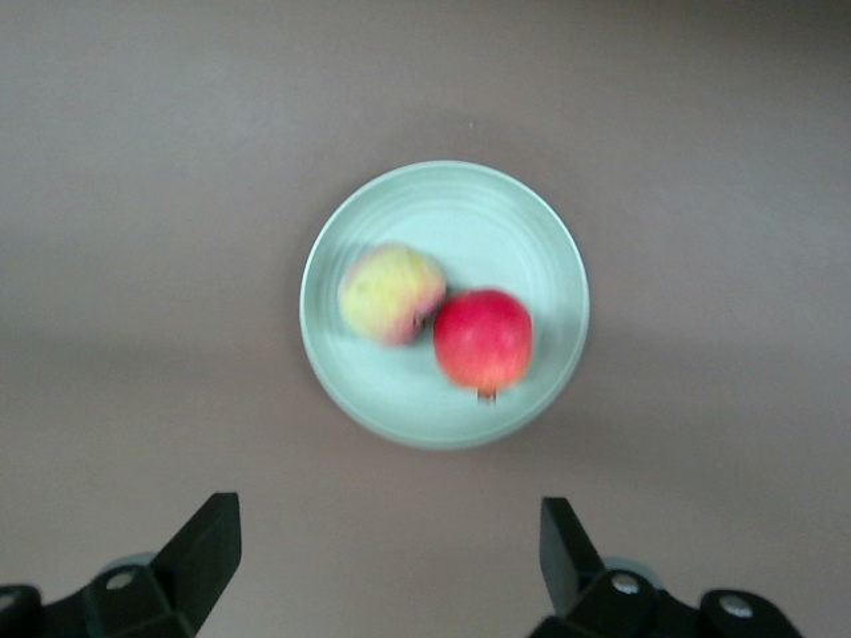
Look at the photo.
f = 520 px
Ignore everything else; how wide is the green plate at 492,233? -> 227 millimeters
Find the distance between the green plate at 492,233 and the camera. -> 412 millimeters
